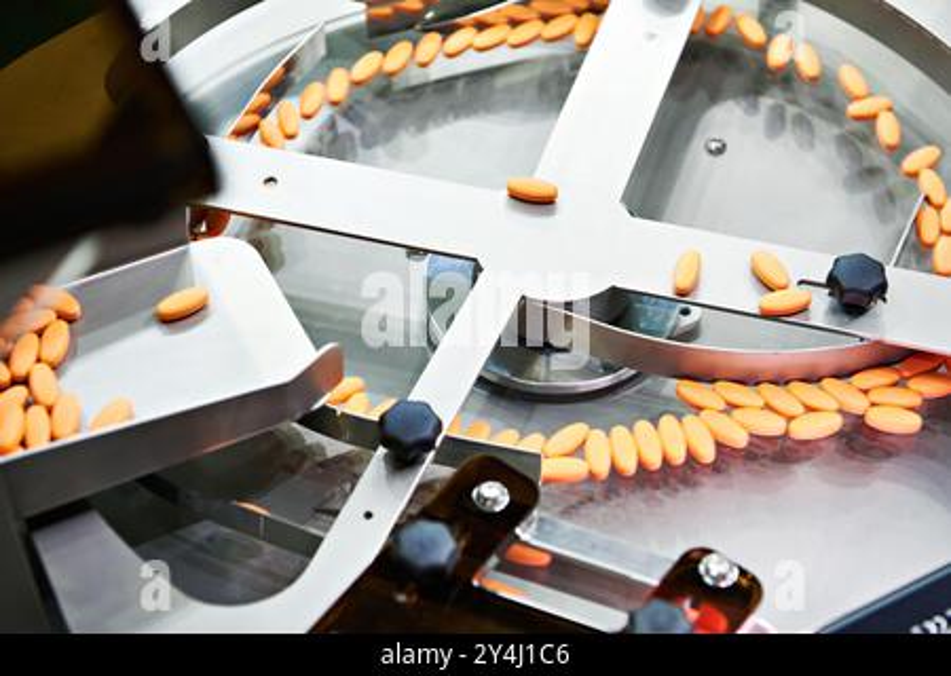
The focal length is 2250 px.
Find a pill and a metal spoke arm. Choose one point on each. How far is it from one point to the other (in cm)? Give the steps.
Pill: pixel (816, 425), depth: about 72.8 cm
Metal spoke arm: pixel (373, 484), depth: about 68.8 cm
Difference across the image: about 14.3 cm
Depth difference = 72.8 - 68.8 = 4.0 cm
Straight-line distance = sqrt(difference across the image^2 + depth difference^2) = sqrt(14.3^2 + 4.0^2) = 14.8 cm
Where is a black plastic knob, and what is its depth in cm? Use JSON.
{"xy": [425, 552], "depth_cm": 65.3}
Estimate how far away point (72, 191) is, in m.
0.709
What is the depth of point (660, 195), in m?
0.819
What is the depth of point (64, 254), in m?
0.728
